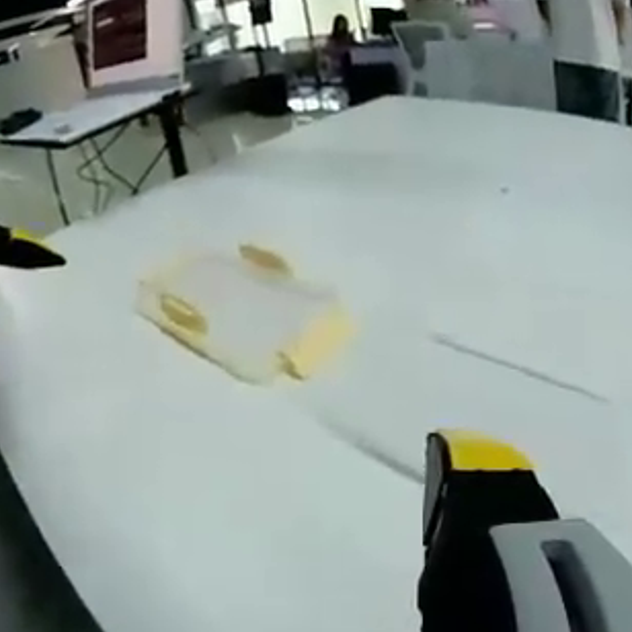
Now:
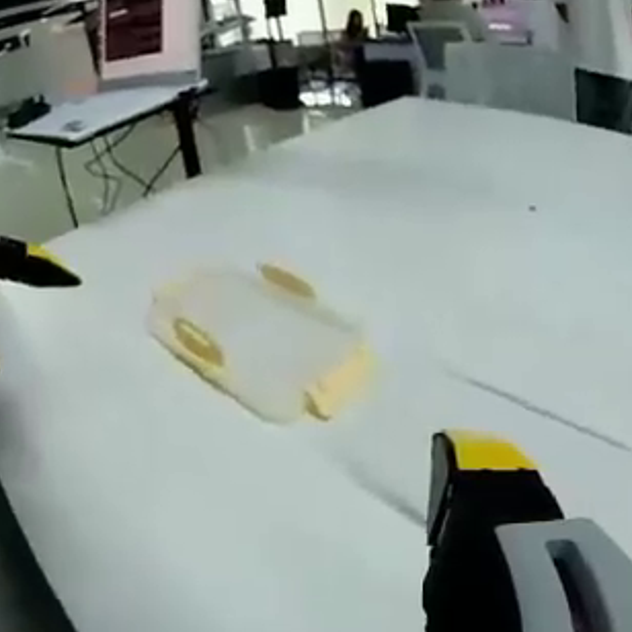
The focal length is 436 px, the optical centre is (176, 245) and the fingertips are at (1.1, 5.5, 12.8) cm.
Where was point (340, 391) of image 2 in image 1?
[317, 353]
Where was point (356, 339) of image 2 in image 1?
[333, 307]
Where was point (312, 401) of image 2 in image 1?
[290, 363]
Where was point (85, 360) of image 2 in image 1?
[76, 338]
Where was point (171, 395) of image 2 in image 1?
[156, 365]
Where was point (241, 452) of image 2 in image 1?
[223, 410]
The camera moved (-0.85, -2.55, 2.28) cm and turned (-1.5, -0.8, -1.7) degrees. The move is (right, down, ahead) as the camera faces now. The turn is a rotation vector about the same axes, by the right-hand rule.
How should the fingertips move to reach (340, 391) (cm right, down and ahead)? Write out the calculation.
Match in image 1: (317, 353)
Lens distortion: too large to triangulate
Depth ~ 25.7 cm
Right of the camera ~ 10.6 cm
Down from the camera ~ 9.5 cm
From the fingertips = (right, down, depth) - fingertips = (10.6, 9.5, 25.7) - (1.1, 5.5, 12.8) = (9.5, 4.0, 12.9) cm
Would closing now pinch that exact spot? no
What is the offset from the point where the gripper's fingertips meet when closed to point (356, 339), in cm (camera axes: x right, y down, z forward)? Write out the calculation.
Match in image 1: (333, 307)
Lens distortion: too large to triangulate
Depth ~ 30.2 cm
Right of the camera ~ 13.4 cm
Down from the camera ~ 7.1 cm
From the fingertips = (right, down, depth) - fingertips = (13.4, 7.1, 30.2) - (1.1, 5.5, 12.8) = (12.3, 1.6, 17.4) cm
Would closing now pinch that exact spot? no
